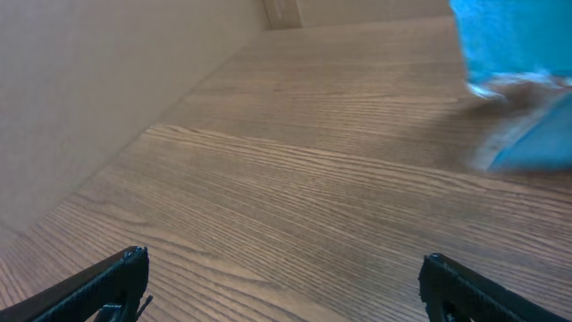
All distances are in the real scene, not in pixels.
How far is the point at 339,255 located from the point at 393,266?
0.044 meters

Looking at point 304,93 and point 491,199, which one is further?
point 304,93

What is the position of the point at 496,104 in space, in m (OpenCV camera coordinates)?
(0.232, -0.064, 0.319)

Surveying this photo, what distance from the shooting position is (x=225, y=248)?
0.925 ft

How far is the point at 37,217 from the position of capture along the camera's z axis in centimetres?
41.0

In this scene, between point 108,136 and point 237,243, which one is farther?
point 108,136

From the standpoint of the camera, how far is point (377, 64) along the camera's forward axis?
1.491 ft

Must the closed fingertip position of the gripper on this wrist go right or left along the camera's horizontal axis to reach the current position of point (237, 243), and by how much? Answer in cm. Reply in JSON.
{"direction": "left", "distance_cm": 4.8}

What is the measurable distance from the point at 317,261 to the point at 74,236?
31.4 cm

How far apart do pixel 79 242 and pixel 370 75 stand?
449mm

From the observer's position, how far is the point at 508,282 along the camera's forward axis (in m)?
0.195

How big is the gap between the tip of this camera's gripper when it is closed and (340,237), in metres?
0.171

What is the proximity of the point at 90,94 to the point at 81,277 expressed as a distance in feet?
1.528

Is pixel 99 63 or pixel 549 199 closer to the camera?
pixel 549 199

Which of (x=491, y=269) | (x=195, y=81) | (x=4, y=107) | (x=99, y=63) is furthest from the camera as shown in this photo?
(x=195, y=81)

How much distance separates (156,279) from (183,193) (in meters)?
0.110

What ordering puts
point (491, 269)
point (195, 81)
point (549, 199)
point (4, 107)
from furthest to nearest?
1. point (195, 81)
2. point (4, 107)
3. point (549, 199)
4. point (491, 269)

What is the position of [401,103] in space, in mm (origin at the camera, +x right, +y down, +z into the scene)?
(144, -74, 367)

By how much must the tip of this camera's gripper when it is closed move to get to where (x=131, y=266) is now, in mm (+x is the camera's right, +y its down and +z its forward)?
(-46, -2, -9)

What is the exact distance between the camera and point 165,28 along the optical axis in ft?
1.703

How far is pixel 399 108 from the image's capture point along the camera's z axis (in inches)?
14.19

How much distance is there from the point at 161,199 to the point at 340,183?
0.738ft

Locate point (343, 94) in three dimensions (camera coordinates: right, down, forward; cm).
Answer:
(8.1, -9.8, 42.0)

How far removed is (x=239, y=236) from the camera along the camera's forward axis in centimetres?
28.8

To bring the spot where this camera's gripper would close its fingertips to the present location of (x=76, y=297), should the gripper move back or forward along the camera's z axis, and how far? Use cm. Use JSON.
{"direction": "back", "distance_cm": 3.1}

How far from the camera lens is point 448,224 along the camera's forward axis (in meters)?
0.236

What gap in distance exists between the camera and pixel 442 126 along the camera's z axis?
0.318m
